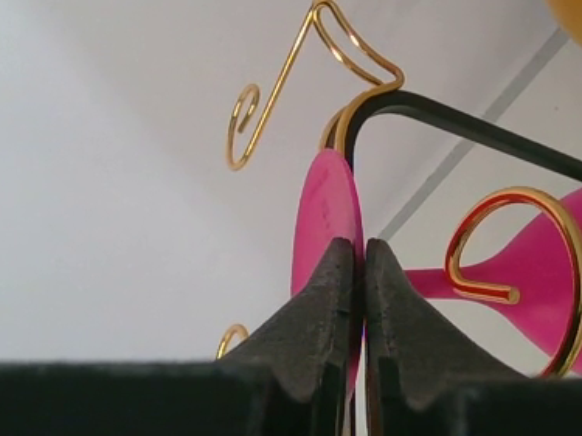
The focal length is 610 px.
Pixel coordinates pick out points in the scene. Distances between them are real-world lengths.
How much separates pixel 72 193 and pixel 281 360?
629mm

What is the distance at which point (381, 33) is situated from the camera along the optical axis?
54.6 centimetres

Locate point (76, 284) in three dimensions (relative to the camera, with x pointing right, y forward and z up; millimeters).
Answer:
(-261, 790, -81)

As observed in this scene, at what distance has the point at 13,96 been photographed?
564 mm

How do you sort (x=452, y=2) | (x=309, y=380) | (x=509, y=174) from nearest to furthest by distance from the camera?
1. (x=309, y=380)
2. (x=452, y=2)
3. (x=509, y=174)

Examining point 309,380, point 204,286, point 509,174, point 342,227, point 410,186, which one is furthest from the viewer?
point 204,286

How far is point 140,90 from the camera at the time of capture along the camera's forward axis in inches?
22.52

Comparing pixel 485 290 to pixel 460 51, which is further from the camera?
pixel 460 51

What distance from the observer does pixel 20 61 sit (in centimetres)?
53.6

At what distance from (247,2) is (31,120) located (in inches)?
9.18

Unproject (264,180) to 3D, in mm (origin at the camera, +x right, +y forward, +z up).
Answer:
(-28, 680, 42)

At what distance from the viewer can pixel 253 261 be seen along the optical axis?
793 mm

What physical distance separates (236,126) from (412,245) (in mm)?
241

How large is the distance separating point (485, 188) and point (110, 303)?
19.90 inches

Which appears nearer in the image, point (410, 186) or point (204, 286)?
point (410, 186)

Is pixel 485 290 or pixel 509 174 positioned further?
pixel 509 174

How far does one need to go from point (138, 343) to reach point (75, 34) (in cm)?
51.7

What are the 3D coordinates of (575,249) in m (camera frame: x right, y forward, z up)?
(0.073, 0.148, -0.008)

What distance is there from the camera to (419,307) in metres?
0.098

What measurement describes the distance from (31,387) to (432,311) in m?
0.071

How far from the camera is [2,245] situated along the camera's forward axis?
0.717 m

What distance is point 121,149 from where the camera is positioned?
24.64 inches

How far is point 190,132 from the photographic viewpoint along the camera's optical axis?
61.6cm
